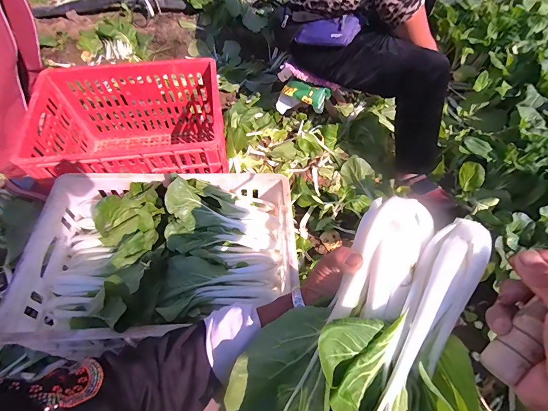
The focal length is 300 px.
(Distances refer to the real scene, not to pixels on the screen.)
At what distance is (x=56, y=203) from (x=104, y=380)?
0.504 m

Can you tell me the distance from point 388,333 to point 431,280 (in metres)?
0.054

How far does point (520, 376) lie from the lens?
0.649 feet

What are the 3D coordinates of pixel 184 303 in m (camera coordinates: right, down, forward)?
(-0.156, 0.171, 0.532)

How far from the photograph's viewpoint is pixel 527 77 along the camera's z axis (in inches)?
47.01

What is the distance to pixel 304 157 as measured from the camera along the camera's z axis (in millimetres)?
1139

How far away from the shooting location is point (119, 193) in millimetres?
688

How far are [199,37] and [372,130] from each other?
1124 mm

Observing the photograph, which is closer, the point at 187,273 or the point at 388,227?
the point at 388,227

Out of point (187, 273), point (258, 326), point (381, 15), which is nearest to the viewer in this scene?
point (258, 326)

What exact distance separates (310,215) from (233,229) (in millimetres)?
437

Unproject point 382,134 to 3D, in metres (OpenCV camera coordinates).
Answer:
(0.394, -0.257, 1.102)

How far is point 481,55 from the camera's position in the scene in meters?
1.430

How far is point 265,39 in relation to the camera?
1612 millimetres

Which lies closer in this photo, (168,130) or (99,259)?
(99,259)

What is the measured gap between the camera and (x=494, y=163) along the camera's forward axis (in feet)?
3.365

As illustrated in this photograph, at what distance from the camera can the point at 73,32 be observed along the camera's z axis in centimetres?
151.1

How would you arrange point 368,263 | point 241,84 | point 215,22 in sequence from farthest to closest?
1. point 215,22
2. point 241,84
3. point 368,263

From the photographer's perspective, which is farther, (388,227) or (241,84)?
(241,84)

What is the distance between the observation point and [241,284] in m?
0.593

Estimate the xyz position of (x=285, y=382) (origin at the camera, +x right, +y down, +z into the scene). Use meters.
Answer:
(0.010, 0.158, 0.271)

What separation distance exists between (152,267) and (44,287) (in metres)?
0.219

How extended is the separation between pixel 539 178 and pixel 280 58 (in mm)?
1206
